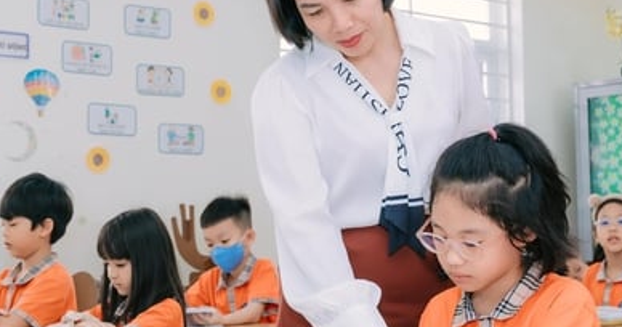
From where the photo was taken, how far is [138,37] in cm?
483

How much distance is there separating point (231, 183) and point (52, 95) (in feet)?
3.18

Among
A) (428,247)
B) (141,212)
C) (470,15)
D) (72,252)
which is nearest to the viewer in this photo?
(428,247)

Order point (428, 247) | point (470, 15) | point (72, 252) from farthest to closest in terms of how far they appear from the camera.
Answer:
point (470, 15) > point (72, 252) > point (428, 247)

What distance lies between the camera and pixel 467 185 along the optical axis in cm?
140

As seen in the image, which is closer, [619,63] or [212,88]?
[212,88]

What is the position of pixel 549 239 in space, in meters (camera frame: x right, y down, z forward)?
(0.33, 0.11, 1.44)

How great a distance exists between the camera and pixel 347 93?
4.88 feet

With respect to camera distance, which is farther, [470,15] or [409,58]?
[470,15]

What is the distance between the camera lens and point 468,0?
6.23 metres

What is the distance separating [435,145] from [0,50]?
11.0 feet

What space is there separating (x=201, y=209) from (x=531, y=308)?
11.9 ft

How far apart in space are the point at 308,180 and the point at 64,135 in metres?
3.34

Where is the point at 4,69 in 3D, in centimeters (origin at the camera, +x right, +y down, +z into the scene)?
(-131, -40, 446)

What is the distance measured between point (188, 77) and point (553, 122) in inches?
102

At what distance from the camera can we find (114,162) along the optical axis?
4708 mm

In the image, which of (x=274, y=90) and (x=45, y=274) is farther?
(x=45, y=274)

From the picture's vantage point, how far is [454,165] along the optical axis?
1.42 meters

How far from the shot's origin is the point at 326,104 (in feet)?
4.86

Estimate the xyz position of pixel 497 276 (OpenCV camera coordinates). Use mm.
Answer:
(260, 157, 1424)

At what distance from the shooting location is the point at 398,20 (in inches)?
61.3

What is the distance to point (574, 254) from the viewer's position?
1471mm

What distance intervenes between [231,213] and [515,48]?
2.81 metres
